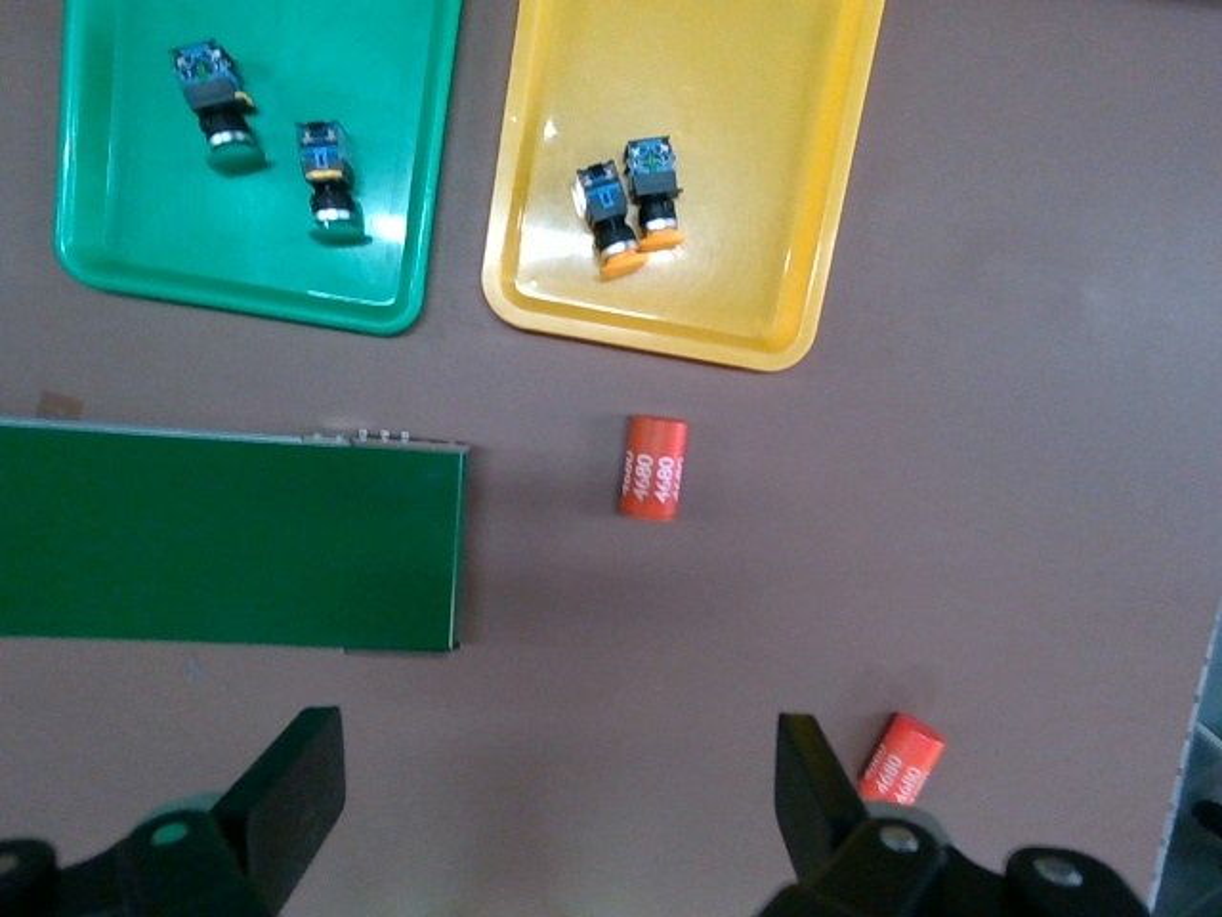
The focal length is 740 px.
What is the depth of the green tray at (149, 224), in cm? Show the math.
Physical size ~ 25.6 cm
Opposite edges: (59, 152), (438, 168)
Size in pixels = sqrt((438 - 59)**2 + (168 - 152)**2) = 379 px
Depth = focal length * physical size / size in pixels = 740 * 25.6 / 379 = 50.0 cm
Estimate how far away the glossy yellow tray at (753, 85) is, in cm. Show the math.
Physical size ~ 26.9 cm
Opposite edges: (502, 138), (844, 188)
Size in pixels = sqrt((844 - 502)**2 + (188 - 138)**2) = 346 px
Depth = focal length * physical size / size in pixels = 740 * 26.9 / 346 = 57.5 cm
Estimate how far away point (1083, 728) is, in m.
0.719
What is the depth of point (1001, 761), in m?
0.714
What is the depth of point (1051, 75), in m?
0.607
